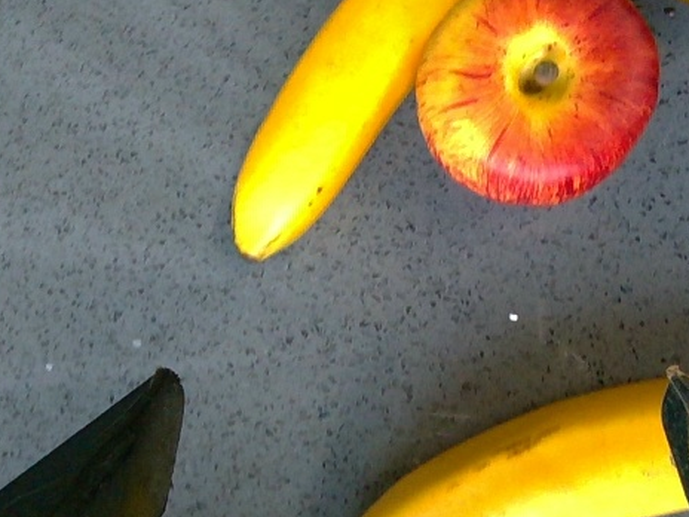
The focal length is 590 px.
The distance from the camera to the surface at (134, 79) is 28 cm.
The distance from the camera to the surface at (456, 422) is 21 cm.
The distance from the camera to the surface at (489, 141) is 17 cm.
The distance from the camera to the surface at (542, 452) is 17 cm.
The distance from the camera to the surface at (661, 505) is 16 cm.
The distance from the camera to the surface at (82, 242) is 27 cm.
